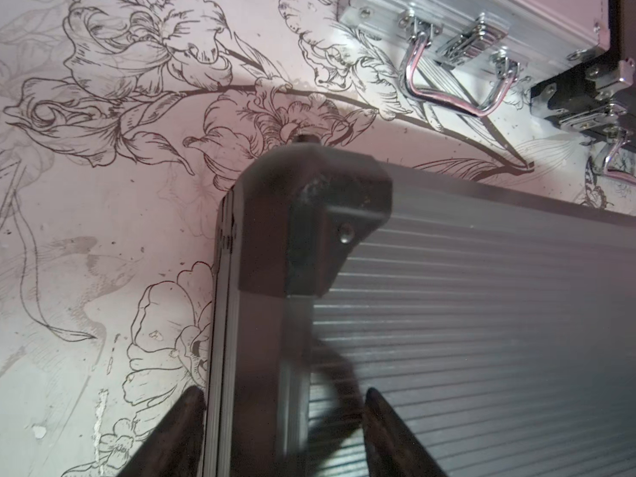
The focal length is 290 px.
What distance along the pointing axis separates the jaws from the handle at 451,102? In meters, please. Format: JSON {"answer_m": 0.203}
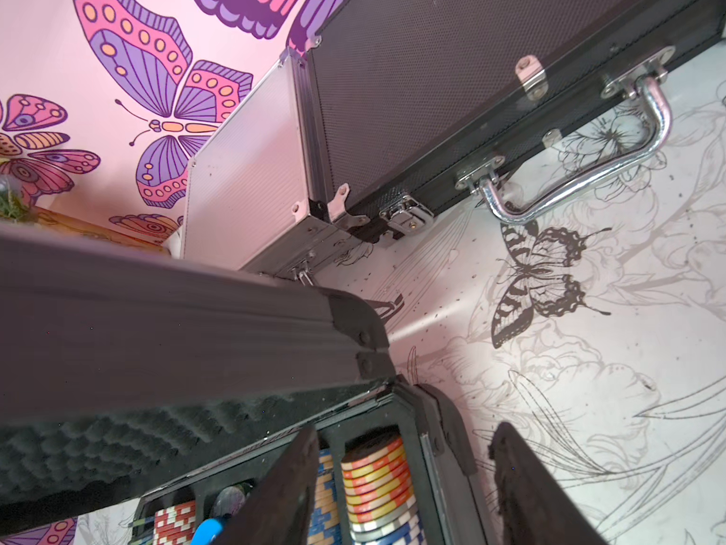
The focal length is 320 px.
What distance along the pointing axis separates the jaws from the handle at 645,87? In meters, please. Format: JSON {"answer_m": 0.128}
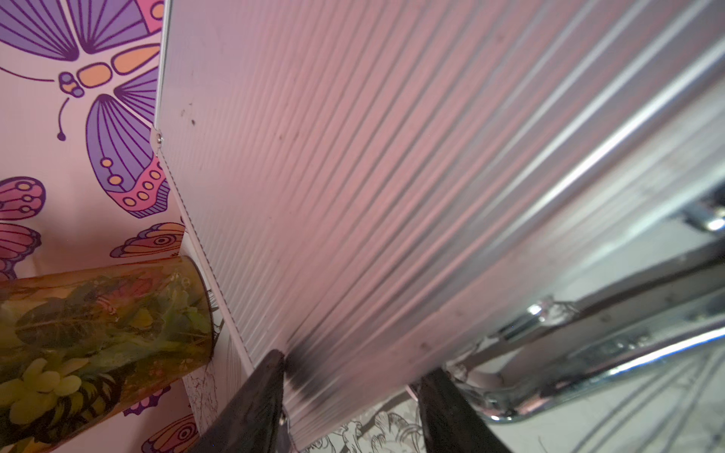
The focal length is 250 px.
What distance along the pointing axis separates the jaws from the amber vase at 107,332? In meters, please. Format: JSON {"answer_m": 0.124}
